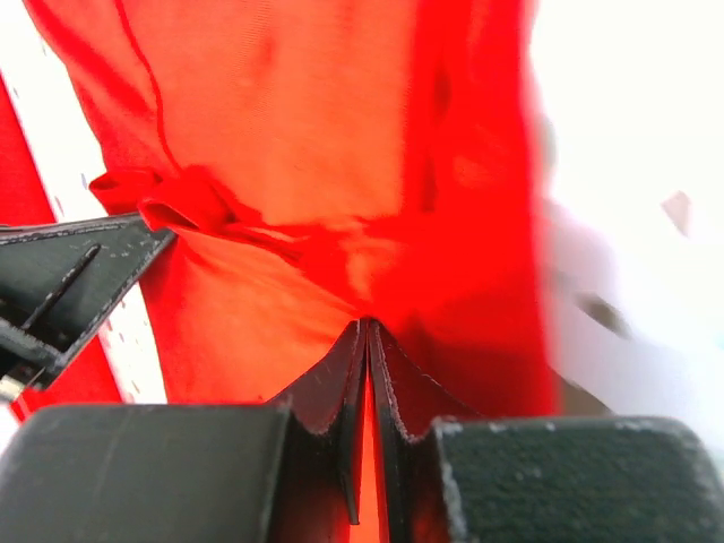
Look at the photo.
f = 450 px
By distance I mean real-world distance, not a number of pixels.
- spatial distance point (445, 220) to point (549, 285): 1.2 inches
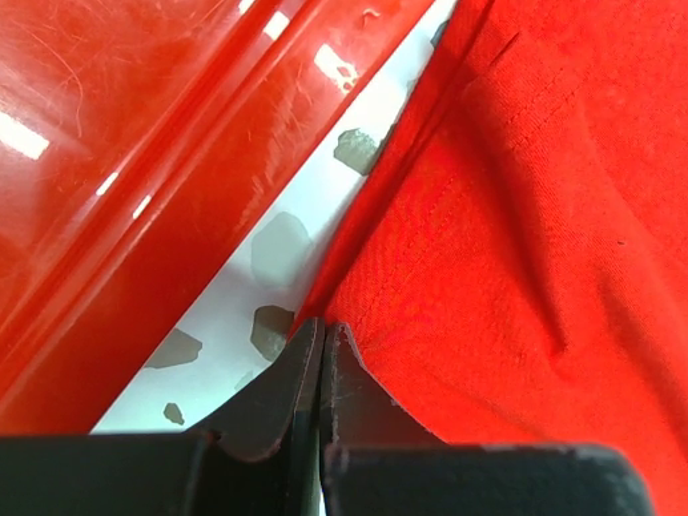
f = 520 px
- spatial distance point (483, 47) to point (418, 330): 3.6 inches
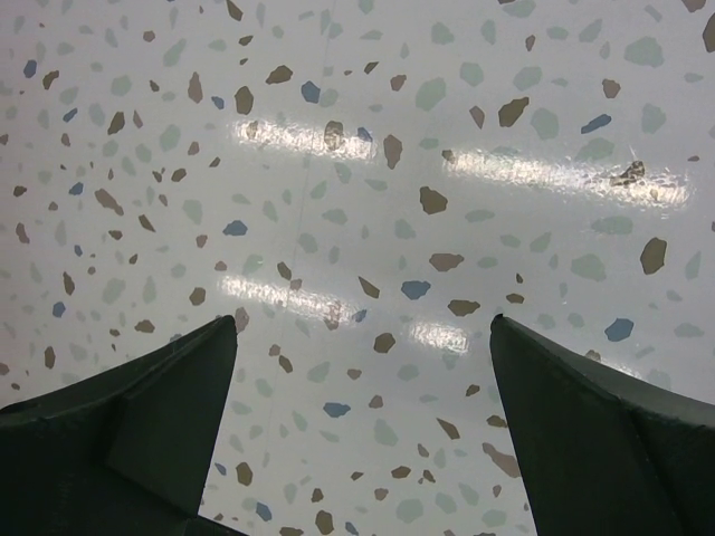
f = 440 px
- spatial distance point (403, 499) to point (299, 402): 3.9 inches
